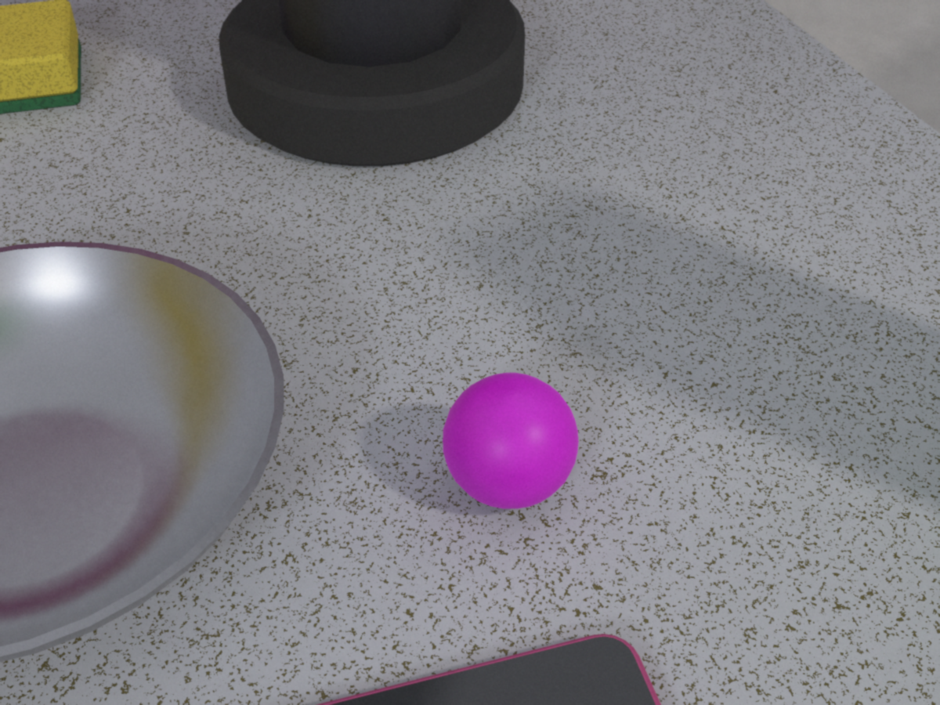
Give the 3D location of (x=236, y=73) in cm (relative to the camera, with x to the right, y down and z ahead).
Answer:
(-10.3, -12.3, 51.0)

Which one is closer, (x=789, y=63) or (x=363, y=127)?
(x=363, y=127)

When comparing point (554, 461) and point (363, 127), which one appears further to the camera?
point (363, 127)

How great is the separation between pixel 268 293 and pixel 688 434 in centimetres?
17.0

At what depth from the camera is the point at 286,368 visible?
419mm

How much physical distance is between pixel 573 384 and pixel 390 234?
112 millimetres

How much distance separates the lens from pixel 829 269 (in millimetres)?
461

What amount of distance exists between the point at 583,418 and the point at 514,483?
63 mm

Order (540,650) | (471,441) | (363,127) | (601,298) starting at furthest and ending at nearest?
(363,127) → (601,298) → (471,441) → (540,650)

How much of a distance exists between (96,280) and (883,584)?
0.281m

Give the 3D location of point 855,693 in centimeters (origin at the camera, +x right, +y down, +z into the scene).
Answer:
(10.8, 9.6, 32.4)

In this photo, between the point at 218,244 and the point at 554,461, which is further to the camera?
the point at 218,244

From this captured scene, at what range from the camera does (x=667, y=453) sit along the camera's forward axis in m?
0.390

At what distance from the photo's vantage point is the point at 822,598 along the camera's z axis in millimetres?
347

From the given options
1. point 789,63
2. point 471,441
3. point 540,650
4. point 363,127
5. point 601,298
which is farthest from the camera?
point 789,63

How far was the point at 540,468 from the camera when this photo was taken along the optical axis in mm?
346

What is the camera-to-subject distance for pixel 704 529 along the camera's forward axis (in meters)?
0.366

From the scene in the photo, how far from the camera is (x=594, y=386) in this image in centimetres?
41.3

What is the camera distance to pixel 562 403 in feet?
1.171

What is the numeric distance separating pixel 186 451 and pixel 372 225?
14.2 centimetres

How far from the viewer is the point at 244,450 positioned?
0.359 metres

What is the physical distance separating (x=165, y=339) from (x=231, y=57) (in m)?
0.170

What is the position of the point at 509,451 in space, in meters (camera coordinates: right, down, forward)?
(0.012, 0.029, 0.343)
